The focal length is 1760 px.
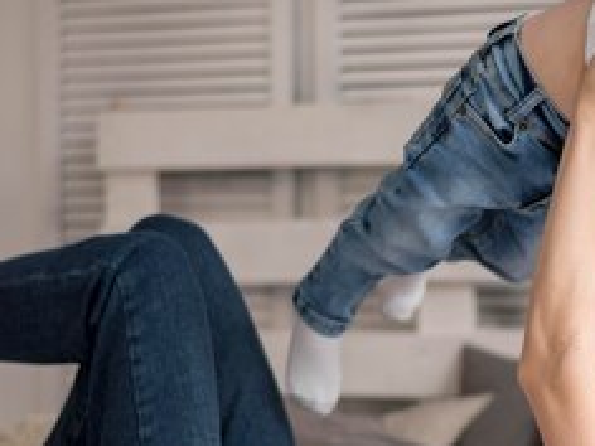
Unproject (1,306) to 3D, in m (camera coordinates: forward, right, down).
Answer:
(1.88, -0.31, 0.09)

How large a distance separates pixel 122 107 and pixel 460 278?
2.83 feet

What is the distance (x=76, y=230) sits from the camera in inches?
149

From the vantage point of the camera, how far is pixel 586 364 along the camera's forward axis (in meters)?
1.51

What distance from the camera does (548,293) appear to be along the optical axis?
5.06 ft

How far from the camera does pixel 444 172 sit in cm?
185

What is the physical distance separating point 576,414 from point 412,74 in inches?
79.2

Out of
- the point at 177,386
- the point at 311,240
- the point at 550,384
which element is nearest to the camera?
the point at 550,384

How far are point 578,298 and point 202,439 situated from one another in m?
0.45

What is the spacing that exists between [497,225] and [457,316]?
136 cm

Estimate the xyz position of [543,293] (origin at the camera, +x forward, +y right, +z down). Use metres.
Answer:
(1.54, 0.22, 0.06)

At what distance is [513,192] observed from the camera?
6.10 ft

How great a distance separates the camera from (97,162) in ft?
12.1

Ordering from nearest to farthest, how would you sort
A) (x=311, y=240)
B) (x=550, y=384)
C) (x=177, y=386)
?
(x=550, y=384)
(x=177, y=386)
(x=311, y=240)

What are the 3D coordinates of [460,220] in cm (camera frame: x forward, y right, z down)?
(192, 18, 0)

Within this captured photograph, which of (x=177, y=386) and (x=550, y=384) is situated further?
(x=177, y=386)

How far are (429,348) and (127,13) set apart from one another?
0.99 m

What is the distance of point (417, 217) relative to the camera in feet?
6.19

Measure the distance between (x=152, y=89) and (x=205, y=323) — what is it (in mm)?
1899

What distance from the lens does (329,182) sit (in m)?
3.51

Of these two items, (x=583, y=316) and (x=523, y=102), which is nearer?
(x=583, y=316)

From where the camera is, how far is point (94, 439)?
183 centimetres

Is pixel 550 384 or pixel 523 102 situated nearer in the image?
pixel 550 384
